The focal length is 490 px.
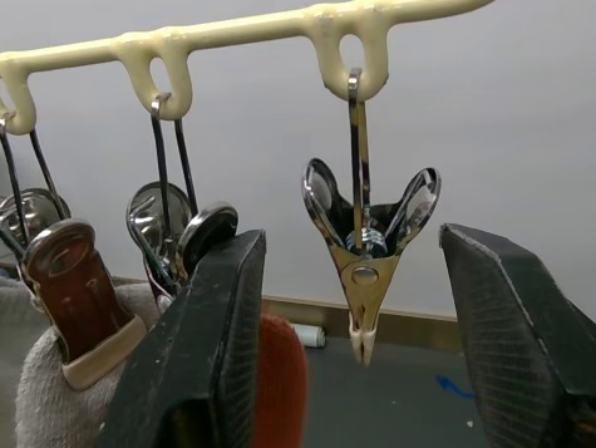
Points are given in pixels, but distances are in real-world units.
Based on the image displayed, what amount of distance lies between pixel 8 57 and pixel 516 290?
17.1 cm

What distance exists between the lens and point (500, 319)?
7.6 centimetres

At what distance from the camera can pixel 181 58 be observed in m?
0.144

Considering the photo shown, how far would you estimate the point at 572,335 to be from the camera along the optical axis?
2.59 inches

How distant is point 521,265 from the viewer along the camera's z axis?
0.077 m

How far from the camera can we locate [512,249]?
8.2 centimetres

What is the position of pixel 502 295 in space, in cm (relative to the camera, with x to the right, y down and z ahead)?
(3.1, 1.1, 7.5)

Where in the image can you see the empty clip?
[364,232]

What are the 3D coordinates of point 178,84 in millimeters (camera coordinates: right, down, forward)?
(-37, -43, 149)

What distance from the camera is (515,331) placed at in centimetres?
7.1

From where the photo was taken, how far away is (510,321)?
7.3 centimetres

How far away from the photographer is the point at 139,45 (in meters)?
0.143
